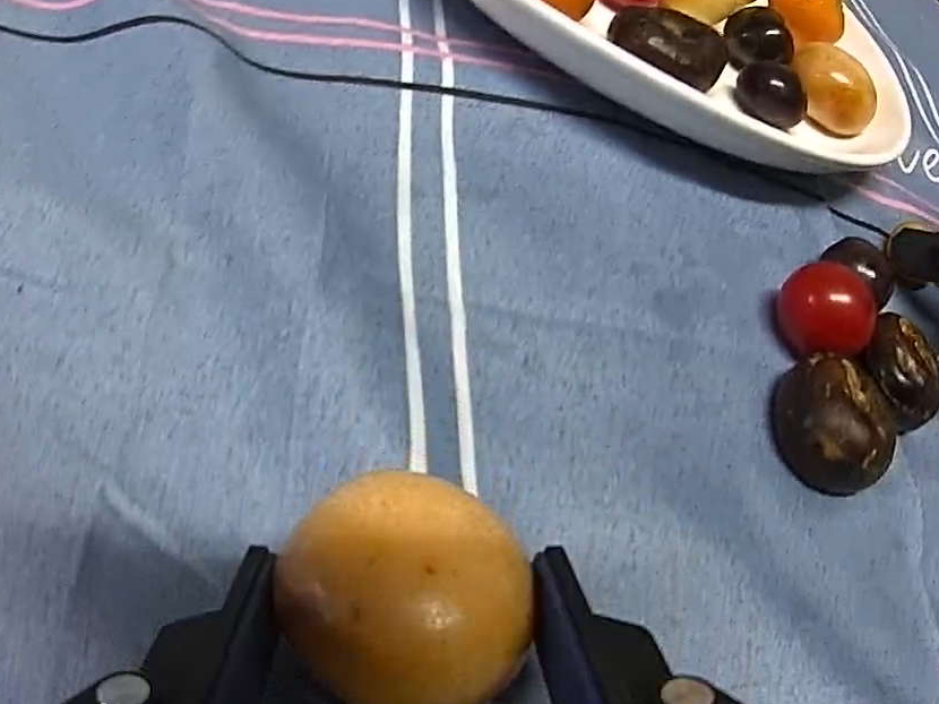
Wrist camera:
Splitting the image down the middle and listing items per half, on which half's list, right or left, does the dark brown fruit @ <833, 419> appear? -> Right
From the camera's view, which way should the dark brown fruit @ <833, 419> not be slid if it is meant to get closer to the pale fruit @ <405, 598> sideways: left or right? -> Right
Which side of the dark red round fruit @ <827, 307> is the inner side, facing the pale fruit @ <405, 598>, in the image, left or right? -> Left
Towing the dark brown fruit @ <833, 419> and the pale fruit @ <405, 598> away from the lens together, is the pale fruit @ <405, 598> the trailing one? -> Yes
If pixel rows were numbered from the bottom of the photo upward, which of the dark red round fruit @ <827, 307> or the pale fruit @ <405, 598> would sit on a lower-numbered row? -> The pale fruit
